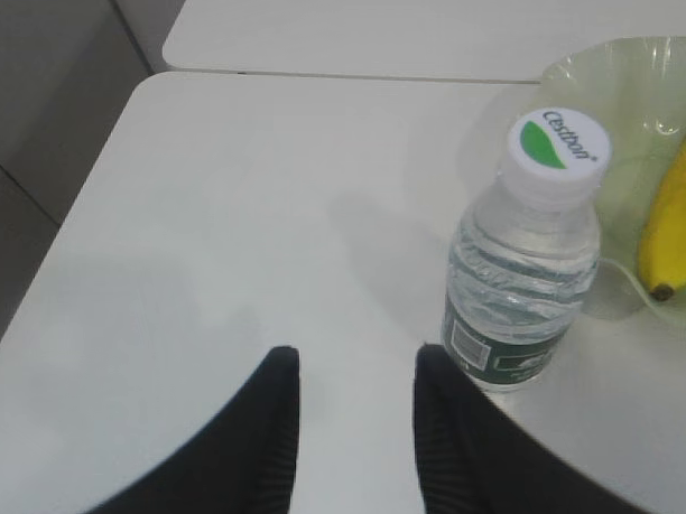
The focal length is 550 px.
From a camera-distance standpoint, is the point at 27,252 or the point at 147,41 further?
the point at 147,41

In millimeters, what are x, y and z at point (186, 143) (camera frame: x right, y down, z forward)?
(-124, -90, 438)

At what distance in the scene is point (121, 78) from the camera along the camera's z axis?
1.25 m

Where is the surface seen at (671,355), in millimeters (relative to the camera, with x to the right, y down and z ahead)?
(183, 55, 310)

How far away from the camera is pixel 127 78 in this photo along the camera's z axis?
1.26 m

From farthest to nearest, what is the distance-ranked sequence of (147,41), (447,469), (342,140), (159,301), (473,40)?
(147,41) → (473,40) → (342,140) → (159,301) → (447,469)

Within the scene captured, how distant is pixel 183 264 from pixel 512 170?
262mm

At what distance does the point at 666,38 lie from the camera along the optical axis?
0.37m

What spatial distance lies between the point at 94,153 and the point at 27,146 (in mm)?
173

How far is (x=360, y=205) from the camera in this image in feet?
1.27

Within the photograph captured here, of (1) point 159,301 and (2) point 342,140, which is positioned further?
(2) point 342,140

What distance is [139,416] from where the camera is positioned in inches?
12.70

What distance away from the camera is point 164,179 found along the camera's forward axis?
1.375ft

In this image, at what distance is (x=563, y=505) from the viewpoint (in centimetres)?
6.6

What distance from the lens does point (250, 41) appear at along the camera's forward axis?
0.50 meters

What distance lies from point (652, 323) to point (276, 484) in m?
0.30

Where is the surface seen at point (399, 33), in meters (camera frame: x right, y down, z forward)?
(0.051, -0.201, 0.490)

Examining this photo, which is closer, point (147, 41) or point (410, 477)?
point (410, 477)

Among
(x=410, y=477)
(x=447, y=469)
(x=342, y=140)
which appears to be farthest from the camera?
(x=342, y=140)

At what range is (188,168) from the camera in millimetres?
423

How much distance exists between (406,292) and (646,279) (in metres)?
0.14

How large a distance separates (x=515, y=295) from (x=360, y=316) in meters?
0.14

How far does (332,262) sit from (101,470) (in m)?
0.18
